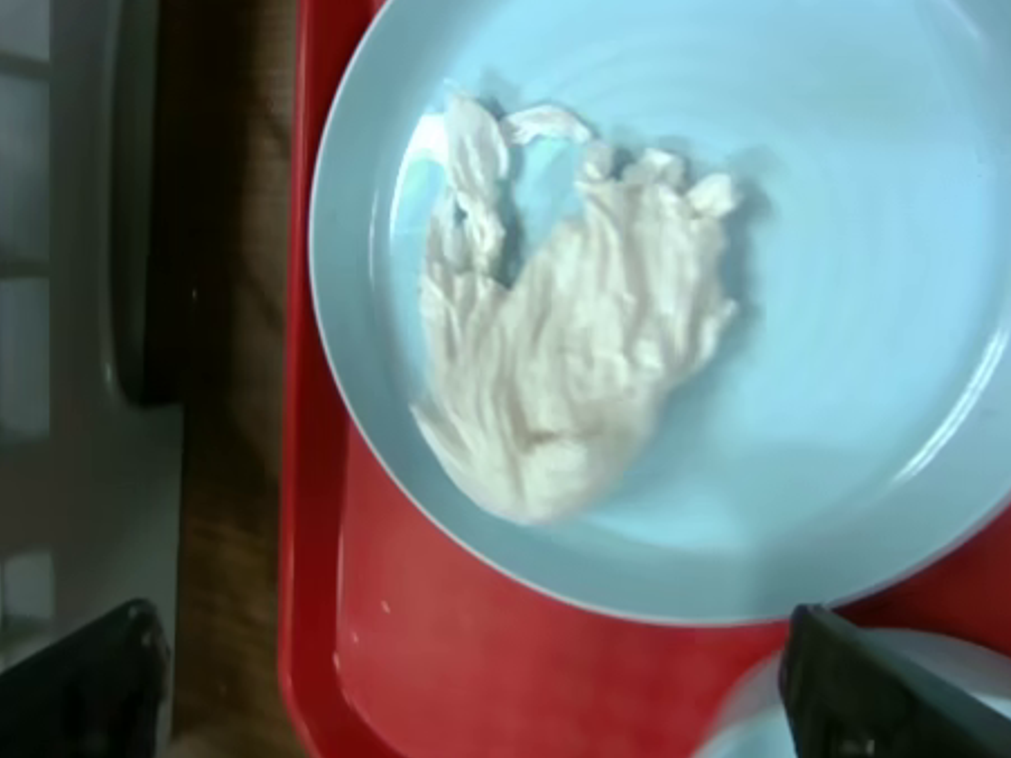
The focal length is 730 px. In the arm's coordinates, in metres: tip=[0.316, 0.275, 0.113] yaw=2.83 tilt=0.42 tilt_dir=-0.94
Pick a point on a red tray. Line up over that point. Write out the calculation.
Red tray: at (451, 676)
Spot straight below the gripper: (604, 440)
Error right in the picture ~ -0.053 m
Error up in the picture ~ -0.096 m
Picture right, in the arm's axes = (cos(yaw), sin(yaw)) = (cos(2.83), sin(2.83)) = (-0.952, 0.307)
Picture up, in the arm's axes = (-sin(yaw), cos(yaw)) = (-0.307, -0.952)
Move = error right * picture right + error up * picture up = -0.053 * (-0.952, 0.307) + (-0.096) * (-0.307, -0.952) = (0.080, 0.075) m
Goal = tip + move = (0.316, 0.275) + (0.080, 0.075) = (0.396, 0.350) m
Length of the move = sqrt(0.080**2 + 0.075**2) = 0.110 m
Lined up before moving (within 0.02 m)? 0.110 >= 0.02, so no
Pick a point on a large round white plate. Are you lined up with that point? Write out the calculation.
Large round white plate: at (900, 93)
Spot straight below the gripper: (604, 440)
Error right in the picture ~ 0.061 m
Error up in the picture ~ 0.084 m
Picture right, in the arm's axes = (cos(yaw), sin(yaw)) = (cos(2.83), sin(2.83)) = (-0.952, 0.307)
Picture up, in the arm's axes = (-sin(yaw), cos(yaw)) = (-0.307, -0.952)
Move = error right * picture right + error up * picture up = 0.061 * (-0.952, 0.307) + 0.084 * (-0.307, -0.952) = (-0.084, -0.061) m
Goal = tip + move = (0.316, 0.275) + (-0.084, -0.061) = (0.232, 0.214) m
Length of the move = sqrt((-0.084)**2 + (-0.061)**2) = 0.104 m
Lined up (within 0.02 m)? 0.104 >= 0.02, so no
